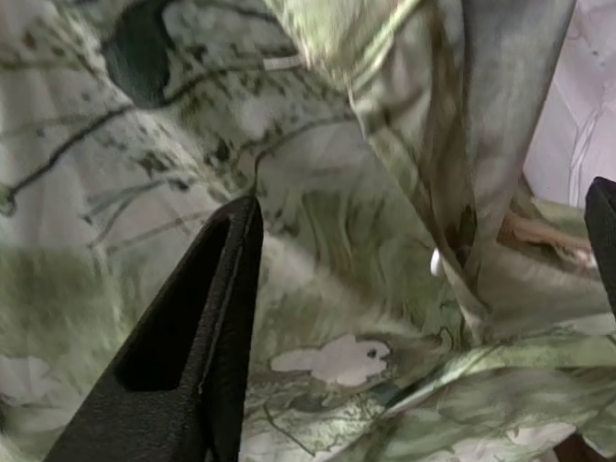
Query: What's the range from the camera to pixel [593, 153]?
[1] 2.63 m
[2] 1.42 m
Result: 2
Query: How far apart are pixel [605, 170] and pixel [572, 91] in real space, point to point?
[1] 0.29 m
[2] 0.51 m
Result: 1
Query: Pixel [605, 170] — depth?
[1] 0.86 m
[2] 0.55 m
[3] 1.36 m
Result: 3
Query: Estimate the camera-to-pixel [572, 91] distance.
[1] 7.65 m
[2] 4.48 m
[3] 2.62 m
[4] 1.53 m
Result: 4
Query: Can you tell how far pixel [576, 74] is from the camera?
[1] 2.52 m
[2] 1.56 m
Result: 2
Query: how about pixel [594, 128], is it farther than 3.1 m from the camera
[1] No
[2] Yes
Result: 1
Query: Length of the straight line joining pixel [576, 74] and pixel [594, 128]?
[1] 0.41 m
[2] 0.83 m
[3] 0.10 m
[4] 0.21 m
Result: 4
